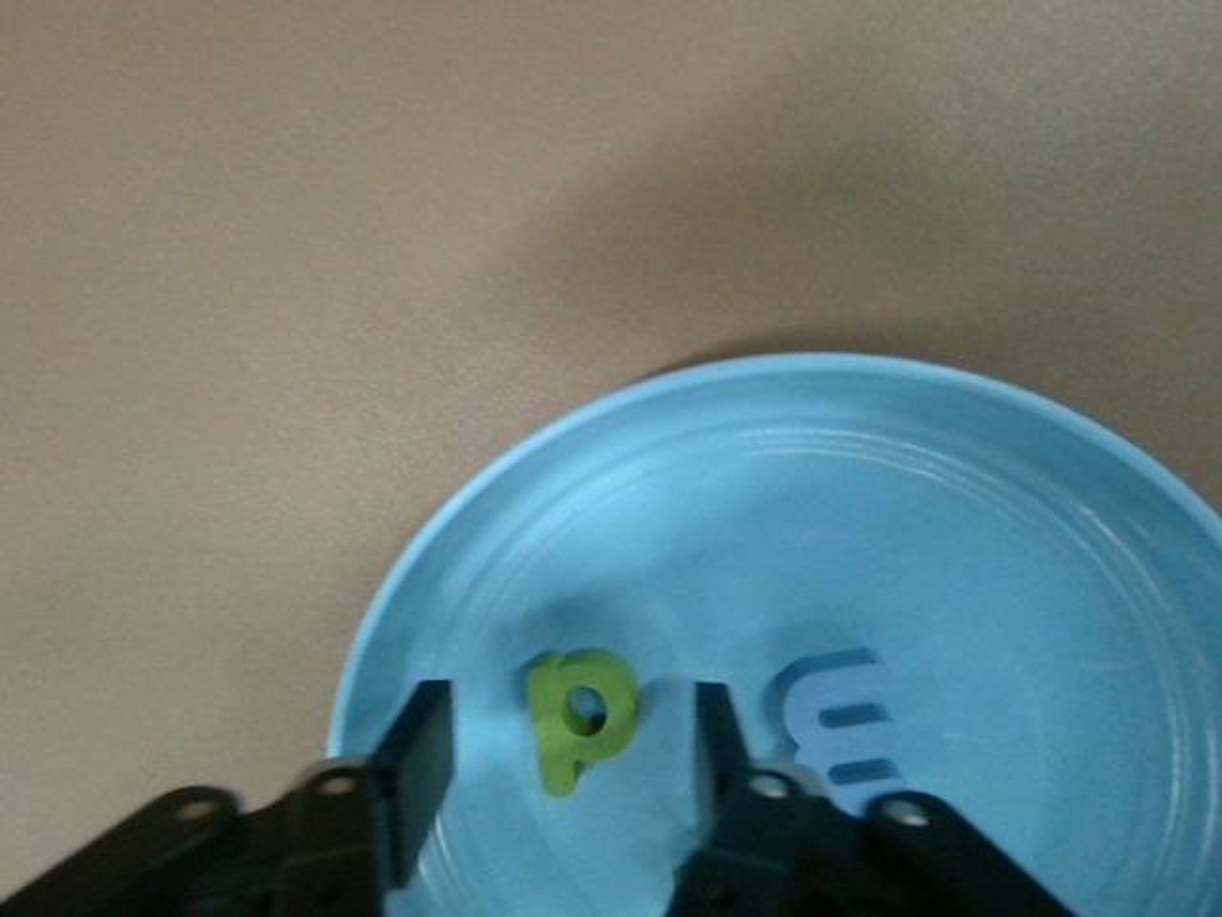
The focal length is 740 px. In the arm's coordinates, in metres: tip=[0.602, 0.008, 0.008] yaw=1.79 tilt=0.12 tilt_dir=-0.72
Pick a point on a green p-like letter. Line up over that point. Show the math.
Green p-like letter: pixel (577, 717)
Where the gripper would land: (571, 742)
Error right in the picture ~ 0.001 m
Error up in the picture ~ 0.004 m
Picture right, in the arm's axes = (cos(yaw), sin(yaw)) = (cos(1.79), sin(1.79)) = (-0.217, 0.976)
Picture up, in the arm's axes = (-sin(yaw), cos(yaw)) = (-0.976, -0.217)
Move = error right * picture right + error up * picture up = 0.001 * (-0.217, 0.976) + 0.004 * (-0.976, -0.217) = (-0.004, 0.000) m
New position = tip + move = (0.602, 0.008) + (-0.004, 0.000) = (0.598, 0.008) m
Distance to move = sqrt((-0.004)**2 + 0.000**2) = 0.004 m
Lined up before the move (within 0.02 m)? 0.004 < 0.02, so yes
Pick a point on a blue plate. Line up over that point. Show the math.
Blue plate: pixel (1070, 575)
Where the gripper would land: (571, 742)
Error right in the picture ~ 0.106 m
Error up in the picture ~ 0.038 m
Picture right, in the arm's axes = (cos(yaw), sin(yaw)) = (cos(1.79), sin(1.79)) = (-0.217, 0.976)
Picture up, in the arm's axes = (-sin(yaw), cos(yaw)) = (-0.976, -0.217)
Move = error right * picture right + error up * picture up = 0.106 * (-0.217, 0.976) + 0.038 * (-0.976, -0.217) = (-0.060, 0.095) m
New position = tip + move = (0.602, 0.008) + (-0.060, 0.095) = (0.542, 0.103) m
Distance to move = sqrt((-0.060)**2 + 0.095**2) = 0.112 m
Lined up before the move (within 0.02 m)? 0.112 >= 0.02, so no
